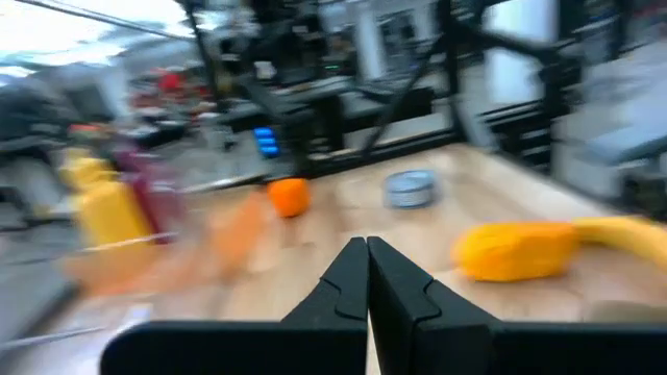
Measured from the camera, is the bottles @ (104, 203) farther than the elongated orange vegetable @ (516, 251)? Yes.
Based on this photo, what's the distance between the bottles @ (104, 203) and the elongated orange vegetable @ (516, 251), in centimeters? Around 53.6 centimeters, point to point.
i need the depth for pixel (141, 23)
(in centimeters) The camera is 389.9 centimeters from pixel (141, 23).
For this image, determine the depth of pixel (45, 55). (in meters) Around 3.558 meters.
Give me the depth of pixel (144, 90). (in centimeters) 406.7 centimeters.
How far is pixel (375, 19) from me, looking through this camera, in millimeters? Pixel (375, 19) sits about 3898 millimeters away.
